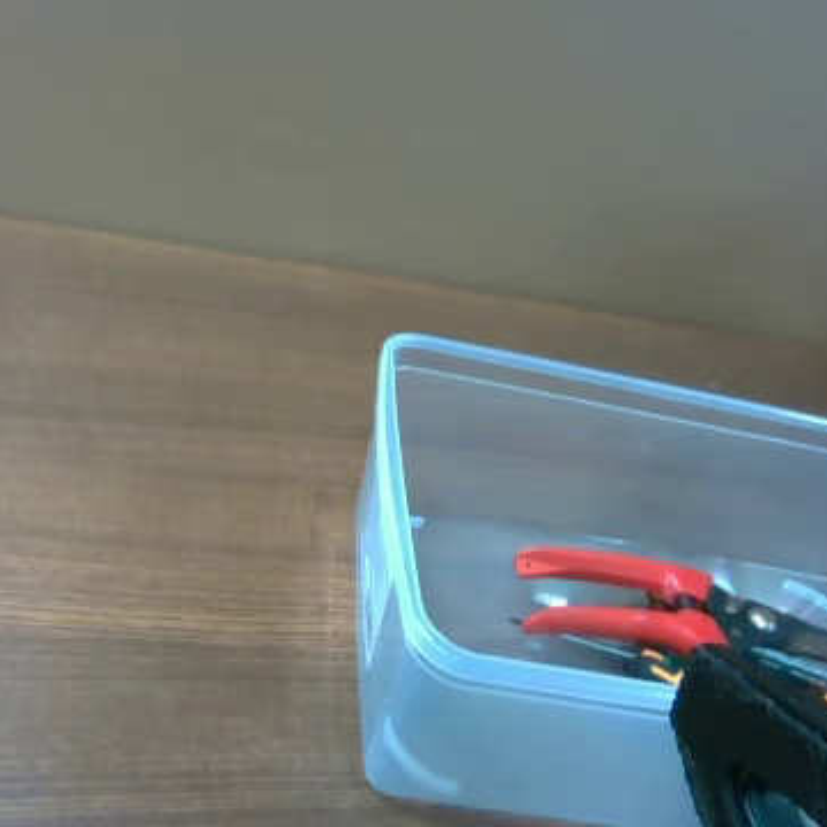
* **finger-to-red pliers at (699, 616) gap (inches):** 12.0
